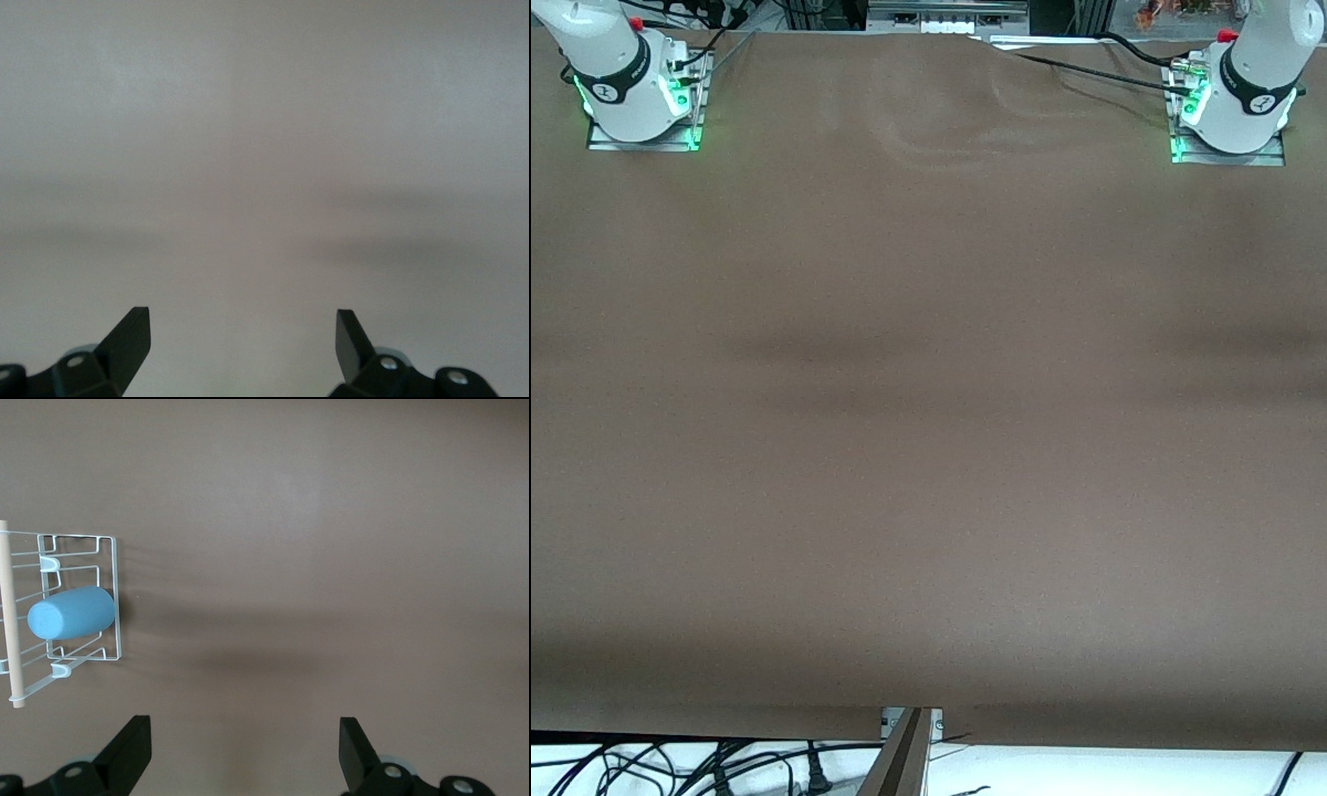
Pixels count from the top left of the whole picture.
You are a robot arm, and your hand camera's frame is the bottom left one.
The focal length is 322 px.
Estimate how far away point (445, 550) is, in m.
0.57
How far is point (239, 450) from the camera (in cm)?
54.0
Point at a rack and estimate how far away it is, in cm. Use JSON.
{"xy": [113, 598], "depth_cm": 58.7}
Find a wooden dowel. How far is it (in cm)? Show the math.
Position in the image: (10, 614)
Endpoints: (2, 520), (18, 708)
Apparent size = √((18 − 2)² + (708 − 520)²) = 189 px
Real size ≈ 25.3 cm
Distance = focal length × real size ÷ apparent size = 322 × 25.3 ÷ 189 = 43.1 cm
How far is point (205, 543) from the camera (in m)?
0.57
